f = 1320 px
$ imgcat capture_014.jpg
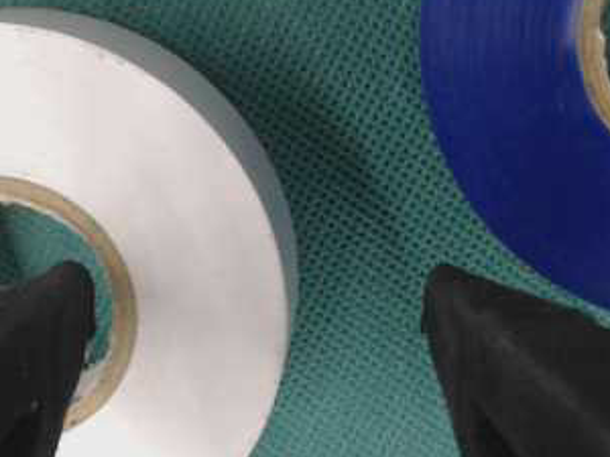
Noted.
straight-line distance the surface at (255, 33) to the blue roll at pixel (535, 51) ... 4.0 centimeters
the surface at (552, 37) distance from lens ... 15.7 centimeters
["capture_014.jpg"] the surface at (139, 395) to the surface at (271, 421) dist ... 2.6 centimeters
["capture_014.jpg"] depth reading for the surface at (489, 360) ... 12.4 centimeters
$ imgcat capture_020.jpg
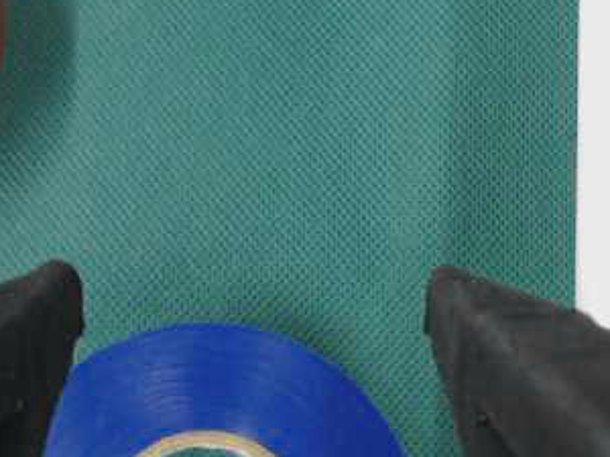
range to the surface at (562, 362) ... 11.4 centimeters
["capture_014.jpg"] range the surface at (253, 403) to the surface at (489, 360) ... 5.4 centimeters
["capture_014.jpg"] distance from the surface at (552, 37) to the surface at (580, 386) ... 6.3 centimeters
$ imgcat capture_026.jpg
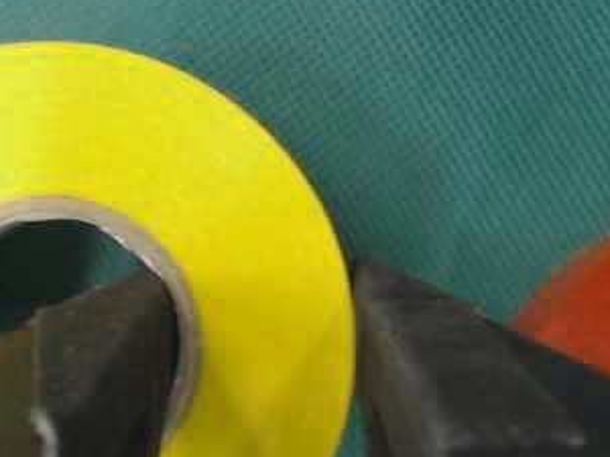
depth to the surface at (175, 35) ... 18.6 centimeters
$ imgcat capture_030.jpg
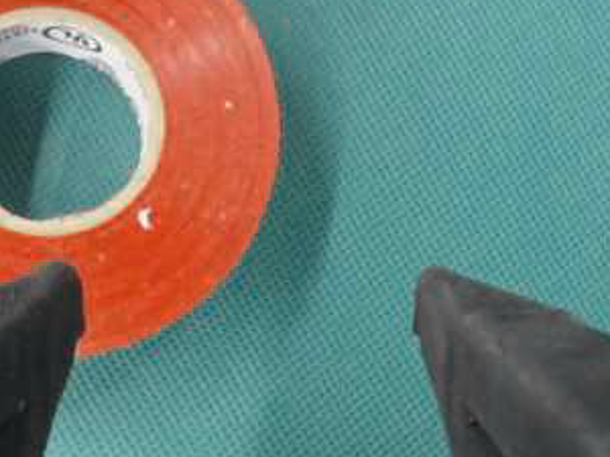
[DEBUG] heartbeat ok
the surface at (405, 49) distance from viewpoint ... 23.9 centimeters
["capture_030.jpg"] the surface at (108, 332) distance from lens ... 20.3 centimeters
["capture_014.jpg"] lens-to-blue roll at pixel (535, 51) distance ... 15.8 centimeters
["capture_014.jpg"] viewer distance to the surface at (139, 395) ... 17.2 centimeters
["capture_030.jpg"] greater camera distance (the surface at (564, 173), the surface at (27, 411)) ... The surface at (564, 173)
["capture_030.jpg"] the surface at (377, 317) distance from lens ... 23.0 centimeters
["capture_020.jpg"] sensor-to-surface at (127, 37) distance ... 25.7 centimeters
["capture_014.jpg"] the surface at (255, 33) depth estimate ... 17.8 centimeters
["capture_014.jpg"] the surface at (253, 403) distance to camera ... 17.1 centimeters
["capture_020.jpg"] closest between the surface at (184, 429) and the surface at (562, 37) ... The surface at (184, 429)
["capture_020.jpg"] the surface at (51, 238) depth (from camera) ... 24.7 centimeters
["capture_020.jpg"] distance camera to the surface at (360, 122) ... 25.9 centimeters
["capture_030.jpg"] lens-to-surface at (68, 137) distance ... 22.4 centimeters
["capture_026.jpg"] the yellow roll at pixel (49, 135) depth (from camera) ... 14.3 centimeters
